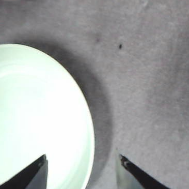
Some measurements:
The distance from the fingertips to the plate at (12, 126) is 6 inches.
